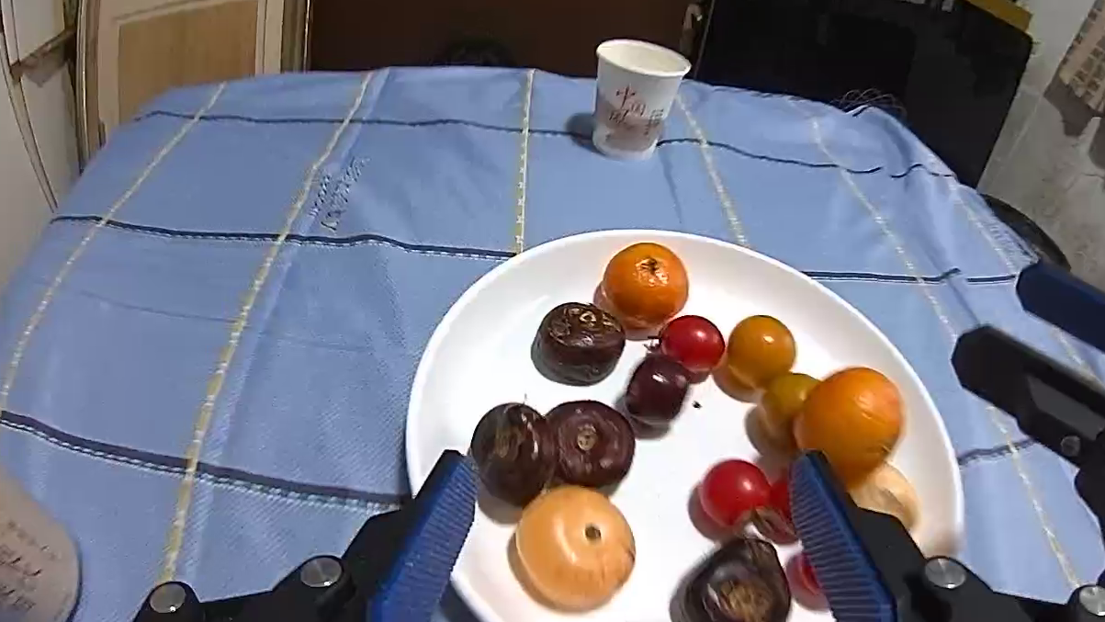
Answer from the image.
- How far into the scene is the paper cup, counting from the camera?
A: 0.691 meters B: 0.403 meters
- B
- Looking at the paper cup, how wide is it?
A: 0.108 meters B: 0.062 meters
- B
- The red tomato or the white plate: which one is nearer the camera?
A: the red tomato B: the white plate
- B
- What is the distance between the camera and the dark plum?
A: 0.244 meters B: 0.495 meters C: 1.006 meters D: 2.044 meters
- A
